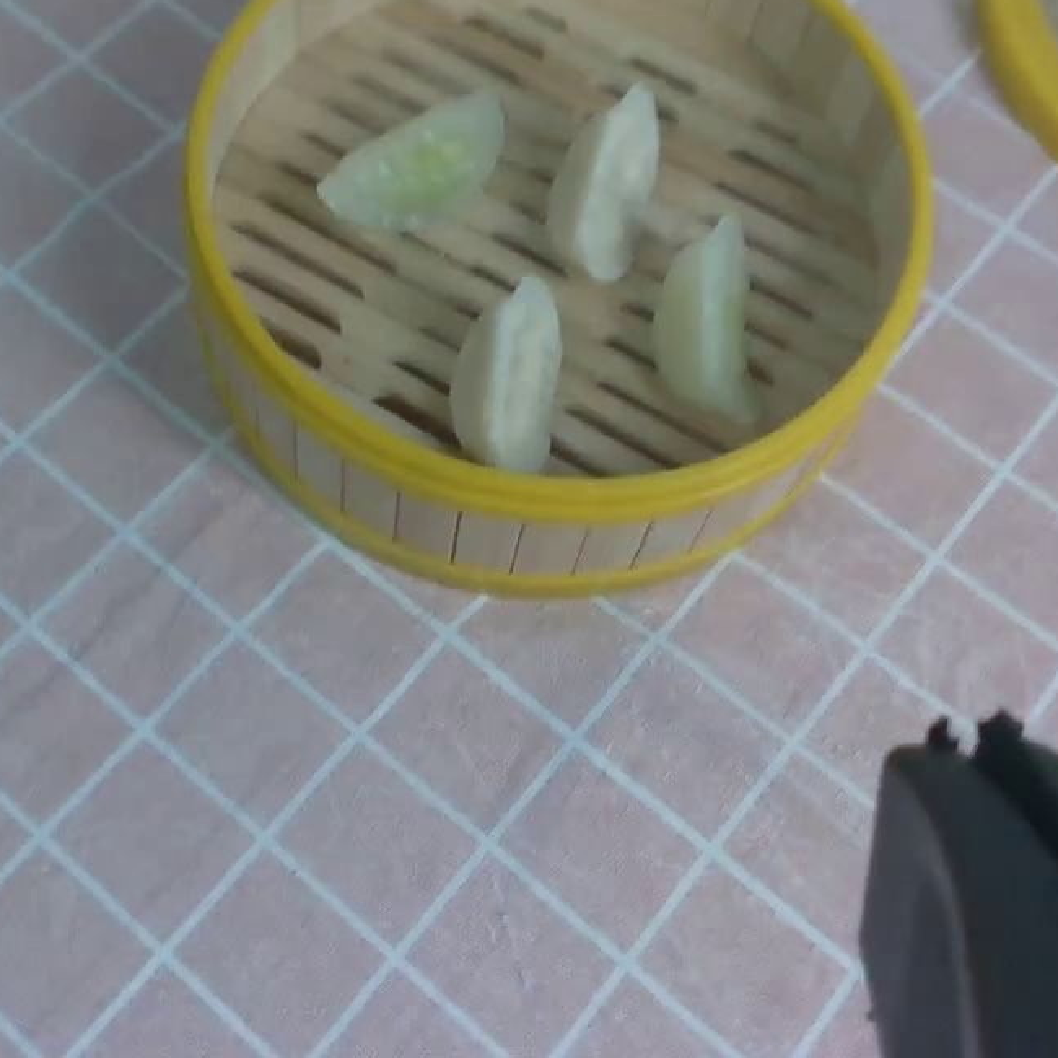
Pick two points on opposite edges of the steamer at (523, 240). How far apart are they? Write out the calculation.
Actual size: about 21.3 cm
Edge pixels: (189, 240), (930, 240)
Size in pixels = 930 - 189 = 741 px
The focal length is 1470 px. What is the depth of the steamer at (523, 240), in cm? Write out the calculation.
Distance from the camera = focal length * actual size / size in pixels = 1470 * 21.3 / 741 = 42.3 cm
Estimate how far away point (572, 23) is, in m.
0.497
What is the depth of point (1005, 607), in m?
0.452
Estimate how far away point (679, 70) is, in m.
0.497
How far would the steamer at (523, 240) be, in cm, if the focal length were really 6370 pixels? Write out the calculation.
Distance from the camera = focal length * actual size / size in pixels = 6370 * 21.3 / 741 = 183.1 cm
